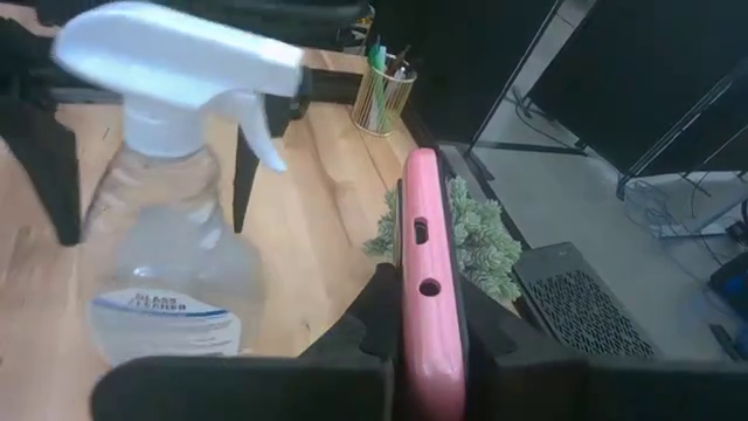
What's the 3D distance the plant at (486, 250) to the bottle at (185, 80)? Report lengths in m. Just the number. Answer: 0.255
Is the pencil cup at (382, 89) more than 0.03 m wide, edge to edge? Yes or no? Answer: yes
What is the distance between the camera and the pink phone at (435, 332)? Report lengths in m. Just the number. Answer: 0.064
